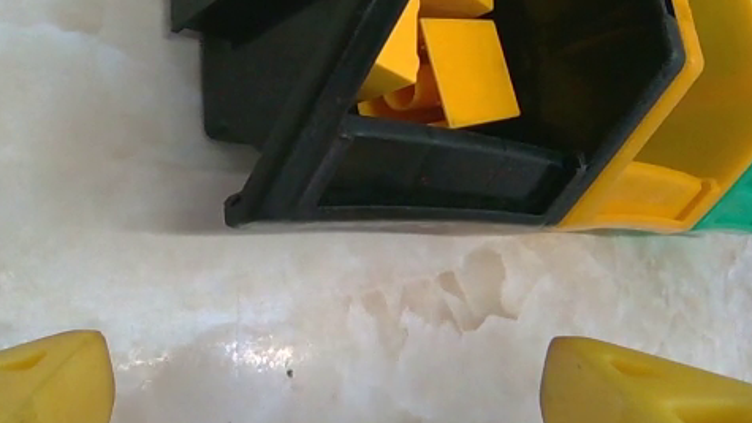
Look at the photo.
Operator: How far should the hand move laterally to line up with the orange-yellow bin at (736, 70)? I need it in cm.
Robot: Should be 17.5 cm to the right.
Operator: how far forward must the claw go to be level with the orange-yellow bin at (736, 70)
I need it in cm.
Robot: The orange-yellow bin at (736, 70) is 18.1 cm ahead.
